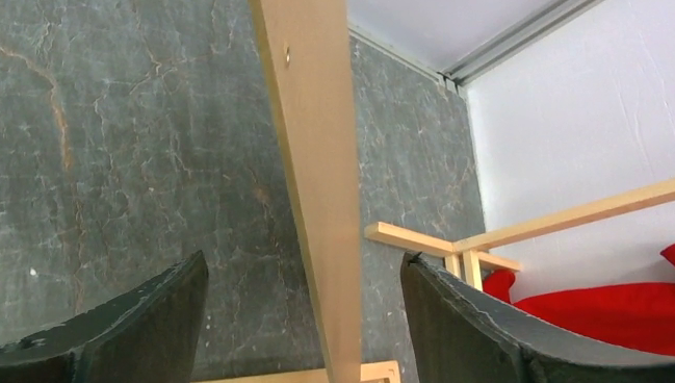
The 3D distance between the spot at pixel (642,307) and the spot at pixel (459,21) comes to forty-six centimetres.
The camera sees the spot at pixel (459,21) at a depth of seventy centimetres.
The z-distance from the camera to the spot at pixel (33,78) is thirty-three centimetres.
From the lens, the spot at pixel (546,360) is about six centimetres away.
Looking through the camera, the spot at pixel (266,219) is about forty-two centimetres away.
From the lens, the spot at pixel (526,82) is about seventy centimetres away.
